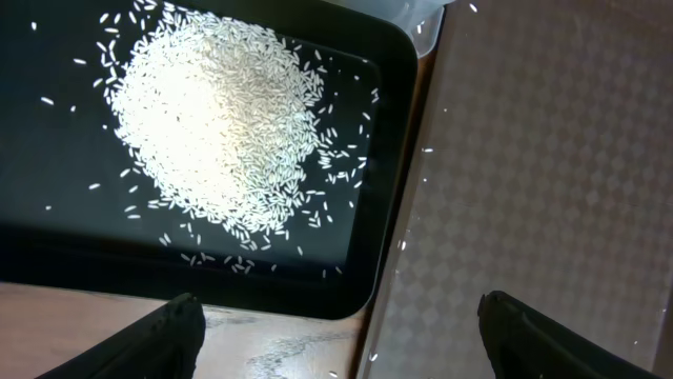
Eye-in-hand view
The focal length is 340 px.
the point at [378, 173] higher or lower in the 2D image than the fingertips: Higher.
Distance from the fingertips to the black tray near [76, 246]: 0.205 m.
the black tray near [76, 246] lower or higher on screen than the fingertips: Higher.
